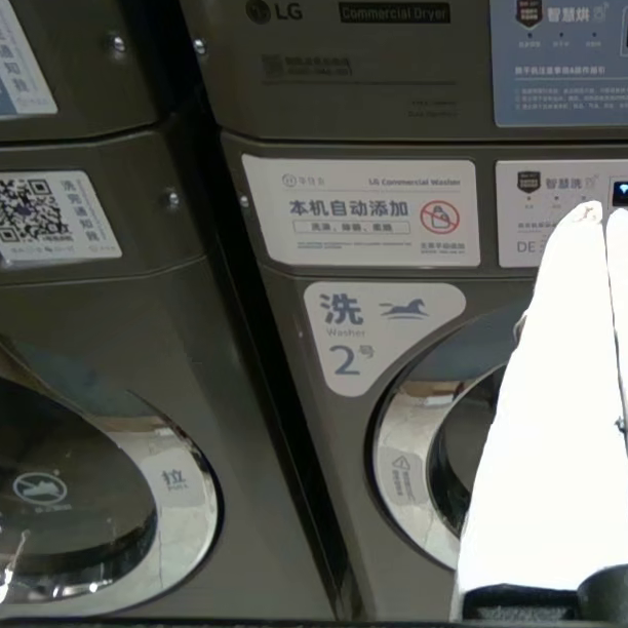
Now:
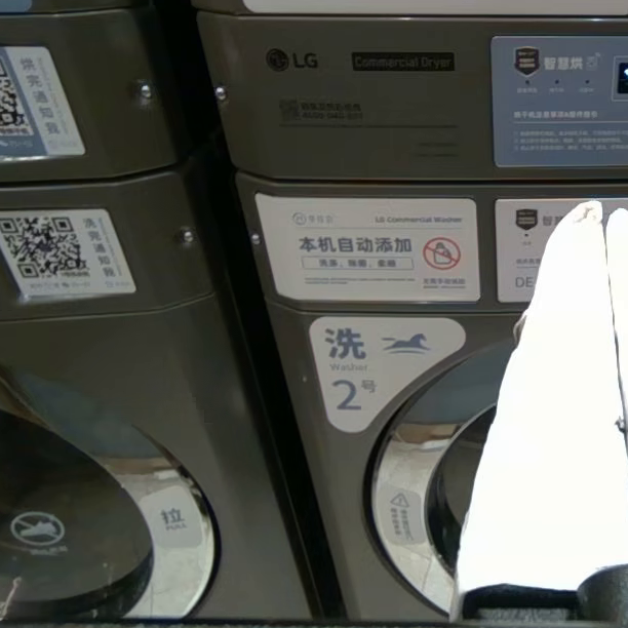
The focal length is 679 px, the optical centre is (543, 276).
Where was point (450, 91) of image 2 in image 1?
[446, 45]
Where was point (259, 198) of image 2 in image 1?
[245, 159]
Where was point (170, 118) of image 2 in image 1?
[148, 73]
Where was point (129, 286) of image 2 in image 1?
[115, 251]
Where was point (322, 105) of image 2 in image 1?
[309, 60]
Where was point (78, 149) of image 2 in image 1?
[50, 107]
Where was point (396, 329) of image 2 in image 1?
[393, 295]
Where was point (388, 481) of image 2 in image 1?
[389, 444]
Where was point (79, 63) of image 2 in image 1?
[44, 14]
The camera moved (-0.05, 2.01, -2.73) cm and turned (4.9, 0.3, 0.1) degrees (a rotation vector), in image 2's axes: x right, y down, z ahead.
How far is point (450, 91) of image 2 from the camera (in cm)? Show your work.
Match in image 1: (446, 45)
Lens distortion: small
Corrected for the turn = (446, 45) rotated by (-4.9, -0.3, -0.1) degrees = (444, 108)
Shift in y = 108 - 91 = 17 px
Pixels from centre = 108 - 276 = -168 px
Depth = (focal length * move down - pixels from centre * move ahead) / shift = (679 * 2.01 - (-168) * (-2.73)) / 17 = (1364.79 - 458.64) / 17 = 906.15 / 17 = 53.3 cm
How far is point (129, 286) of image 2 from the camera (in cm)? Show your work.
Match in image 1: (115, 251)
Lens distortion: small
Corrected for the turn = (115, 251) rotated by (-4.9, -0.3, -0.1) degrees = (110, 310)
Shift in y = 310 - 286 = 24 px
Pixels from centre = 310 - 276 = 34 px
Depth = (focal length * move down - pixels from centre * move ahead) / shift = (679 * 2.01 - 34 * (-2.73)) / 24 = (1364.79 - (-92.82)) / 24 = 1457.61 / 24 = 60.7 cm
